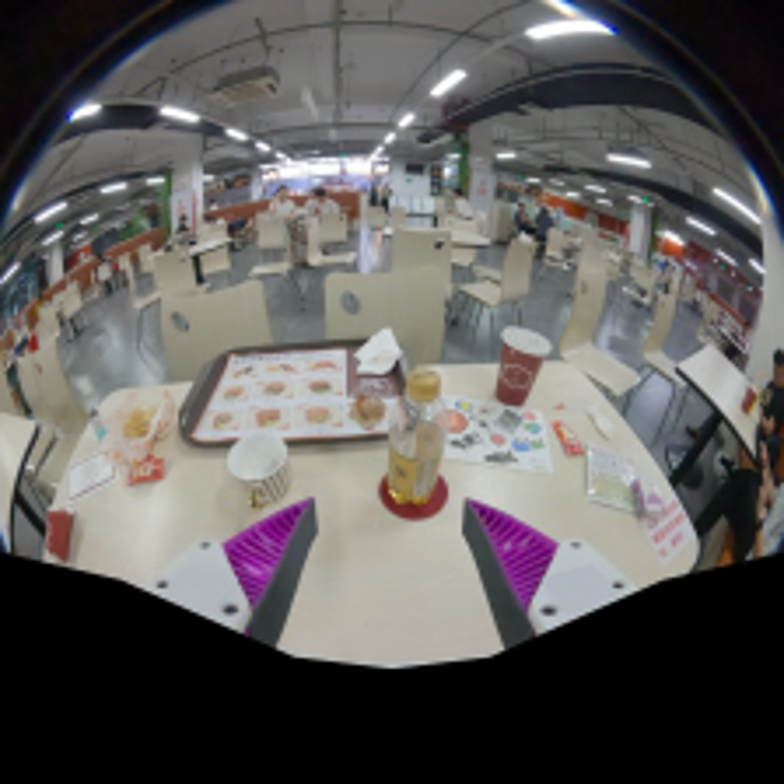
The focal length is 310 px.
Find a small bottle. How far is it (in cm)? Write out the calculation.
Position in the image: (418, 421)
Edges: (390, 437), (446, 437)
Span in pixels = 446 − 390 = 56 px
Actual span ≈ 5.6 cm
Distance from the camera = focal length × actual span ÷ span in pixels = 310 × 5.6 ÷ 56 = 31.0 cm
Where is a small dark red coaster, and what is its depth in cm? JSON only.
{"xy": [439, 495], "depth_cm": 38.3}
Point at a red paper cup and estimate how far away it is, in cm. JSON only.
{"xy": [523, 351], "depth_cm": 46.2}
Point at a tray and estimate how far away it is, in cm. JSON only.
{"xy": [201, 390], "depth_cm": 49.8}
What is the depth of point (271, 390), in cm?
53.3
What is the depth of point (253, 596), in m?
0.068
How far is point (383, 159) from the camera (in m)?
5.963
